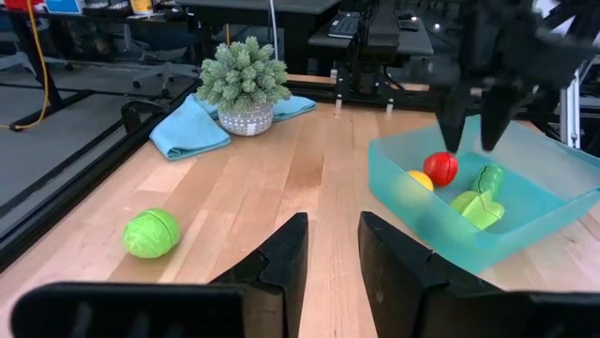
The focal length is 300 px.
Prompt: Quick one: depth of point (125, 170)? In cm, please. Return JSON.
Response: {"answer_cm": 42}

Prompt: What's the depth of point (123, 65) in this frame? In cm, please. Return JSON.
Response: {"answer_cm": 325}

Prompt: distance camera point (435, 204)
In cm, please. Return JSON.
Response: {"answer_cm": 31}

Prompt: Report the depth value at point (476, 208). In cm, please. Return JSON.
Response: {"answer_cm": 33}

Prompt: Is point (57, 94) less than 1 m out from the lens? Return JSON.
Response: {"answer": false}

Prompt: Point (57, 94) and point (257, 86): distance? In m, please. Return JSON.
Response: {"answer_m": 2.77}

